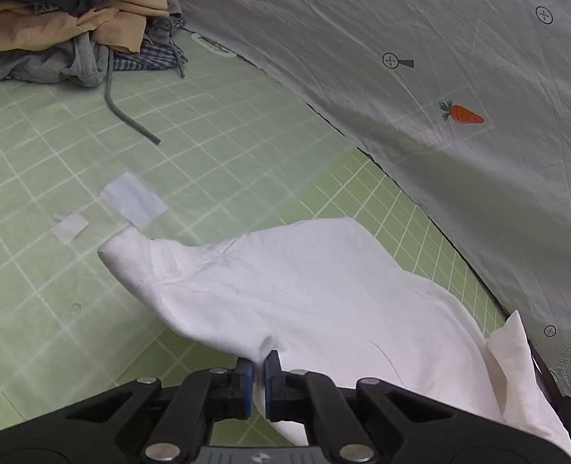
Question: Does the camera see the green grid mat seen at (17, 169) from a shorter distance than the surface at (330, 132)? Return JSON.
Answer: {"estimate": true}

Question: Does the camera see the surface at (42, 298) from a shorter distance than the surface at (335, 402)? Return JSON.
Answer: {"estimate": false}

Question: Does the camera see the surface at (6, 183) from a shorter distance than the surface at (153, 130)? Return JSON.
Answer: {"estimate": true}

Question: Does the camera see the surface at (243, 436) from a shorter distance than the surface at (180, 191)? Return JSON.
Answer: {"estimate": true}

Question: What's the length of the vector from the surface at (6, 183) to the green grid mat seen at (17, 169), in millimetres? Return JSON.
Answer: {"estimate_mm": 19}

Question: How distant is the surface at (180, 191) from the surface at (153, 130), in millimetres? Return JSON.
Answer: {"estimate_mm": 94}

